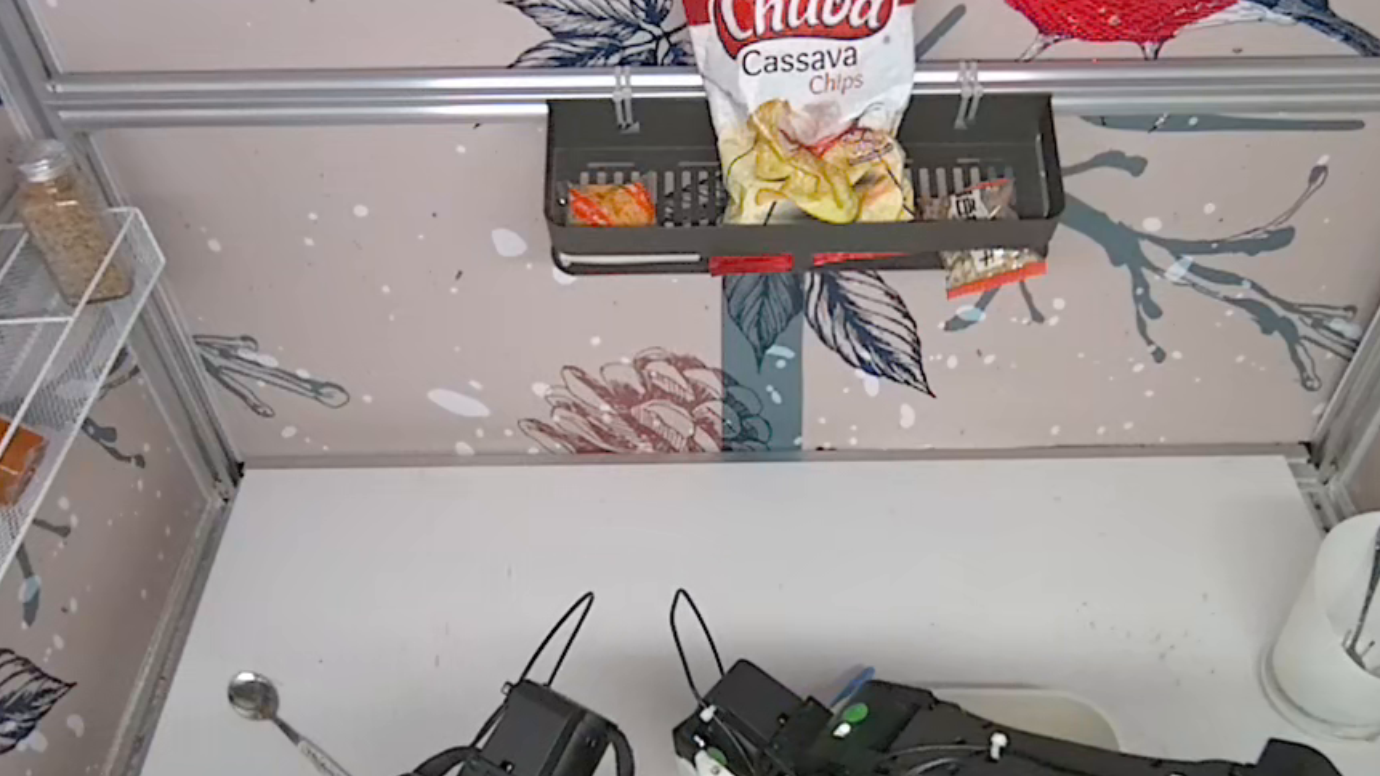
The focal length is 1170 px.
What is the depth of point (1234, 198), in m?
1.072
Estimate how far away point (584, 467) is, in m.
1.263
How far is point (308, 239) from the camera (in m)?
1.085
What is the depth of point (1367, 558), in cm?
96.5
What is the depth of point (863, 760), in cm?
62.9
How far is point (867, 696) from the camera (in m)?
0.675
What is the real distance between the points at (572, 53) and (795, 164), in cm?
22.7
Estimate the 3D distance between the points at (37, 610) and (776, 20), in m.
0.752
